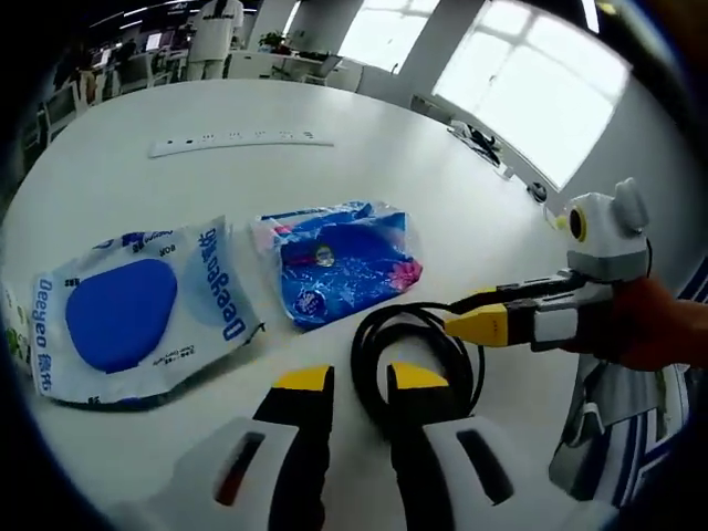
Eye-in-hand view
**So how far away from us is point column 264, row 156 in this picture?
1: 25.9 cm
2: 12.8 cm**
1

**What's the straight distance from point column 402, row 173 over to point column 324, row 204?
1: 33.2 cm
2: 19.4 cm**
2

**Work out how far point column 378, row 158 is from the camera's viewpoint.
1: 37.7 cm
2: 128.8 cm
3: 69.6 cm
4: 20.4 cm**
1

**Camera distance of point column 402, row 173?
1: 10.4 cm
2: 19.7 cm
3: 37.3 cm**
3

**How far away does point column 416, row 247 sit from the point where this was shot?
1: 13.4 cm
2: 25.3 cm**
2

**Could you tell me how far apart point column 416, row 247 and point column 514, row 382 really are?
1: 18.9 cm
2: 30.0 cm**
1

